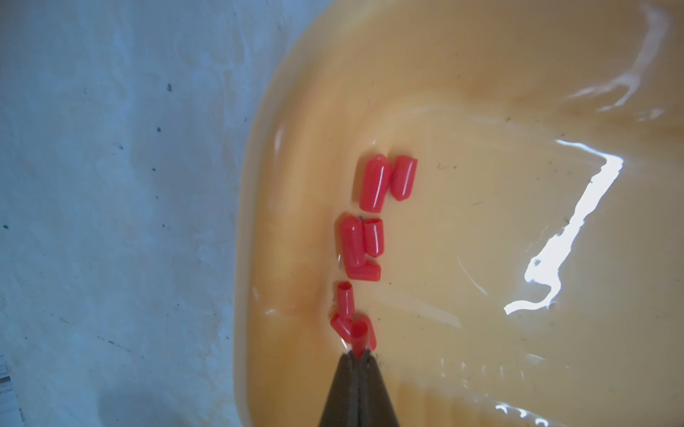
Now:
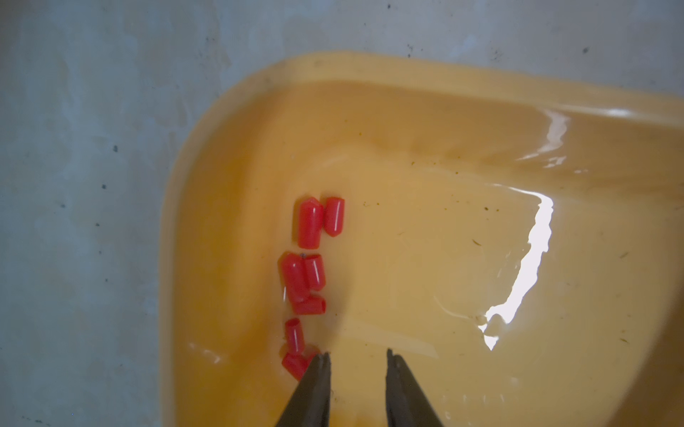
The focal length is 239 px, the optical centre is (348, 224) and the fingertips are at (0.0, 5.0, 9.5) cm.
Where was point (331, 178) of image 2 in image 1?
[405, 133]
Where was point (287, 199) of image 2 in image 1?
[351, 154]
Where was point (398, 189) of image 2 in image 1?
[485, 151]
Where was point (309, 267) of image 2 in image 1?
[368, 232]
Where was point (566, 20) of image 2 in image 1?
out of view
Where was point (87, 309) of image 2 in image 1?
[147, 251]
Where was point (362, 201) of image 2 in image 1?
[437, 163]
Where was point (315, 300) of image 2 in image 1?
[371, 267]
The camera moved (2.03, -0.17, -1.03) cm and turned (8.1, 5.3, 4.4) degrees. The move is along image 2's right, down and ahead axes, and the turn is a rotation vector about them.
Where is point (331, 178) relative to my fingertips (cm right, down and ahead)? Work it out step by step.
Match in image 1: (405, 133)
Lens distortion: small
With the camera's turn undone = (405, 133) rotated by (-8.1, -5.3, -4.4) degrees = (375, 168)
Parallax in x = 375 - 331 = 44 px
Pixels from centre = 375 - 348 = 27 px
Depth = (focal length * move right - pixels from centre * move ahead) / parallax = (239 * 2.03 - 27 * (-1.03)) / 44 = (485.17 - (-27.81)) / 44 = 512.98 / 44 = 11.7 cm
Right of the camera ~ -0.8 cm
Down from the camera ~ -2.1 cm
Offset = (right, down, depth) - fingertips = (-0.8, -2.1, 11.7) - (0.0, 5.0, 9.5) = (-0.8, -7.1, 2.2) cm
Would the fingertips close on that exact spot? no
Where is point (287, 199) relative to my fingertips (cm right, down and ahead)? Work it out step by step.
Match in image 1: (351, 154)
Lens distortion: small
With the camera's turn undone = (351, 154) rotated by (-8.1, -5.3, -4.4) degrees = (325, 190)
Parallax in x = 325 - 287 = 38 px
Pixels from centre = 325 - 348 = -23 px
Depth = (focal length * move right - pixels from centre * move ahead) / parallax = (239 * 2.03 - (-23) * (-1.03)) / 38 = (485.17 - 23.69) / 38 = 461.48 / 38 = 12.1 cm
Right of the camera = (x - centre x) * depth / focal length = (287 - 348) * 12.1 / 239 = -3.1 cm
Down from the camera = (y - centre y) * depth / focal length = (199 - 224) * 12.1 / 239 = -1.3 cm
Offset = (right, down, depth) - fingertips = (-3.1, -1.3, 12.1) - (0.0, 5.0, 9.5) = (-3.1, -6.3, 2.6) cm
Would the fingertips close on that exact spot? no
